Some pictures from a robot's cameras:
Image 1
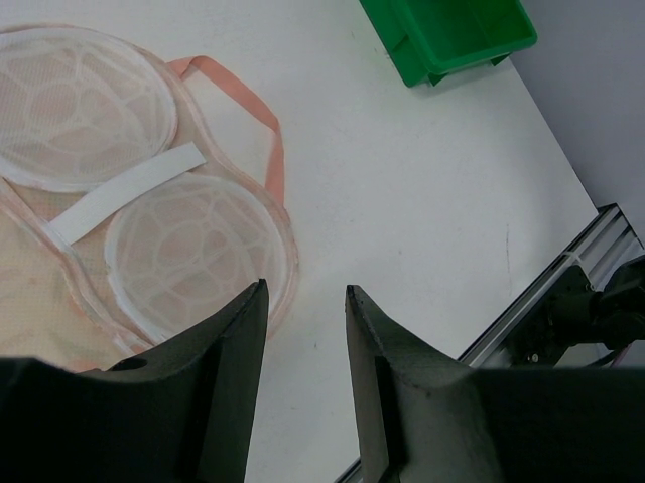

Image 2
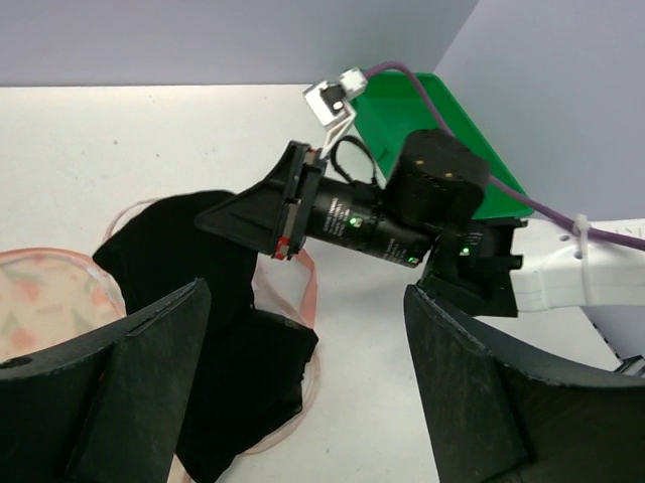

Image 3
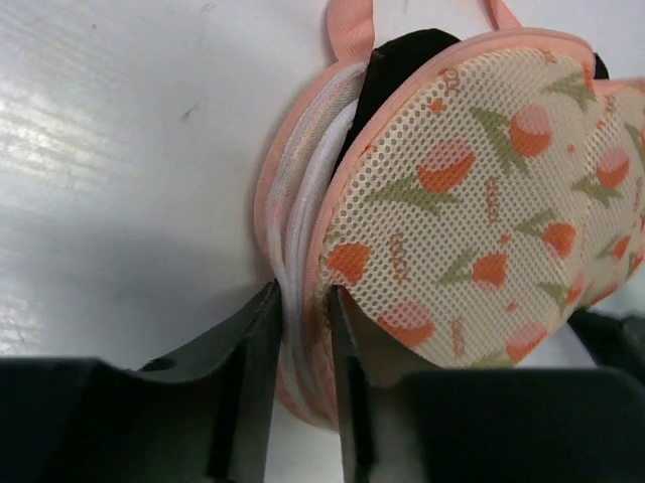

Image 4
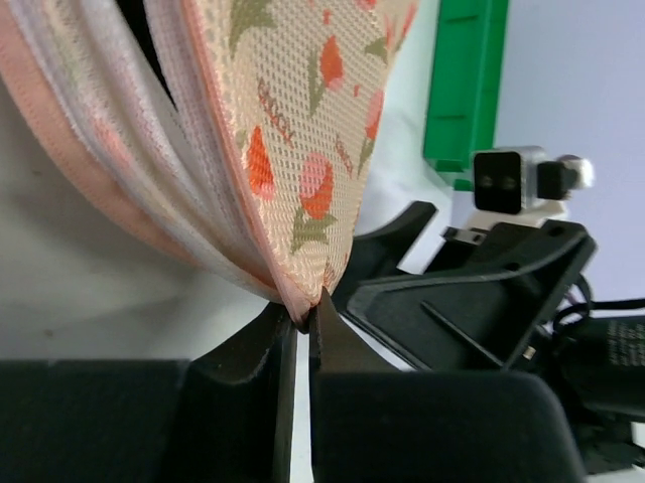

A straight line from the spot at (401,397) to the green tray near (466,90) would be 508 mm long.
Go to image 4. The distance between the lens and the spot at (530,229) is 209 mm.
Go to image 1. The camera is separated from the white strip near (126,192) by 323 mm.
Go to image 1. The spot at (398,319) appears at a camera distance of 426 mm.
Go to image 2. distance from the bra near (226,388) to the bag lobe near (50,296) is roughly 212 mm
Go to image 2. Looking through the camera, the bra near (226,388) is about 403 mm away.
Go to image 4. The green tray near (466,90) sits 470 mm from the camera.
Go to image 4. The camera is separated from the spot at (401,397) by 32 mm.
